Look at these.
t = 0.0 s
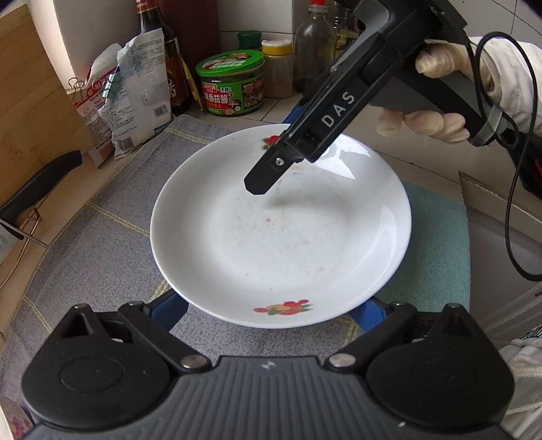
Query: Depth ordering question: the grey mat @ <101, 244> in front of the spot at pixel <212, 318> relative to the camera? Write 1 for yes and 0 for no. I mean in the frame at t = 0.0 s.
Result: 0
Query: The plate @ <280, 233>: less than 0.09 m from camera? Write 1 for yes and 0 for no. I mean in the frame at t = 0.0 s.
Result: 0
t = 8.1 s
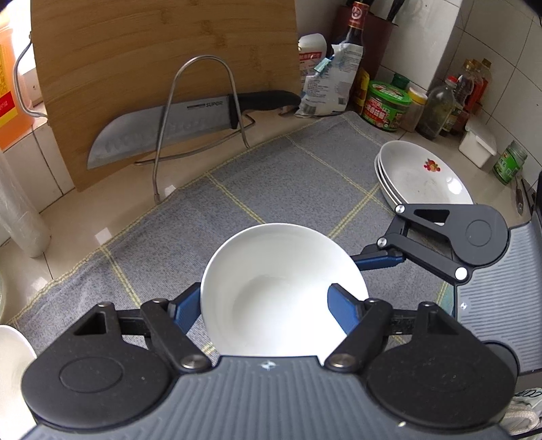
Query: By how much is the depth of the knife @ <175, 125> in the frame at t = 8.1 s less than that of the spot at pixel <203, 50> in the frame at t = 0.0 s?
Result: 0.106 m
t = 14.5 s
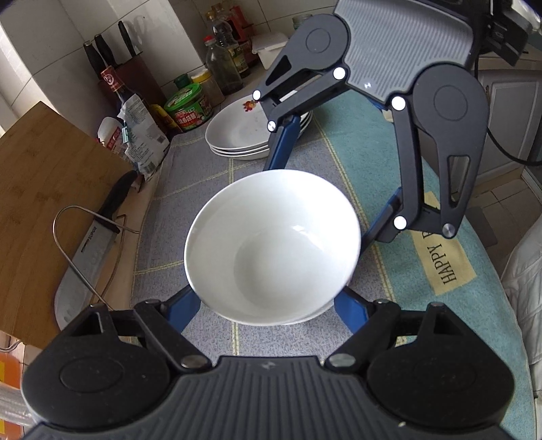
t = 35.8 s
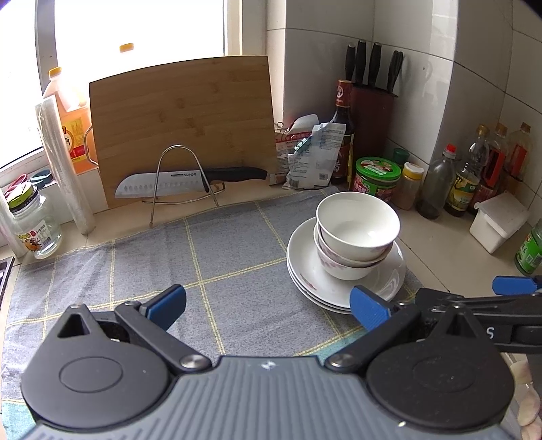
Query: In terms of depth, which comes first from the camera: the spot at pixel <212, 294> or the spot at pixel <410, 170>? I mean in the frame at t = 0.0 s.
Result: The spot at pixel <212, 294>
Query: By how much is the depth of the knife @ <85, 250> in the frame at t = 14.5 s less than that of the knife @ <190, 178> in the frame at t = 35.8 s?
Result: 0.178 m
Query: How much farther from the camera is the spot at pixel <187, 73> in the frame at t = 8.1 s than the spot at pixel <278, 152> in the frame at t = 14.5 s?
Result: 0.054 m
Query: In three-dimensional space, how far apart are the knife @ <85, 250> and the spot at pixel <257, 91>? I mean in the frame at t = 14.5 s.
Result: 0.291 m
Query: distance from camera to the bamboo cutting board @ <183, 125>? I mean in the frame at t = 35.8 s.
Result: 0.421 m
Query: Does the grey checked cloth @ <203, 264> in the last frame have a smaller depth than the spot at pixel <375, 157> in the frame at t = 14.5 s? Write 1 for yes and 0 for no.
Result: 0
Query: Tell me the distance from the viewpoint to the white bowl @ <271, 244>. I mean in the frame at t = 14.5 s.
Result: 0.183 m
